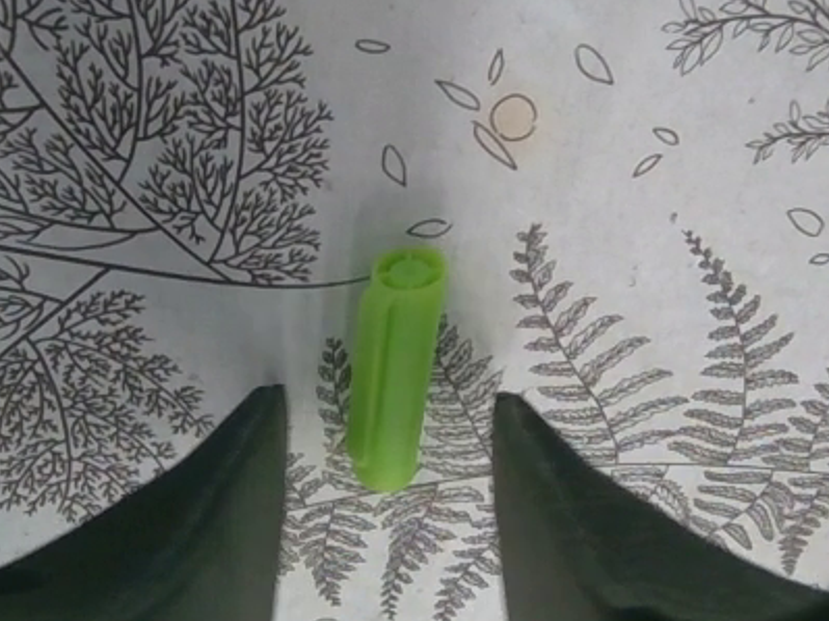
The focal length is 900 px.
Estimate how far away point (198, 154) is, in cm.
12.8
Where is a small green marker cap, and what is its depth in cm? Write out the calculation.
Location: (406, 291)
Opposite edges: (354, 362), (428, 374)
Apparent size = √((428 - 354)² + (374 - 362)²) = 75 px
Real size ≈ 1.2 cm
Distance = focal length × real size / apparent size = 900 × 1.2 / 75 = 14.4 cm
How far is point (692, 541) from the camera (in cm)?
8.8
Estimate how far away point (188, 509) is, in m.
0.092
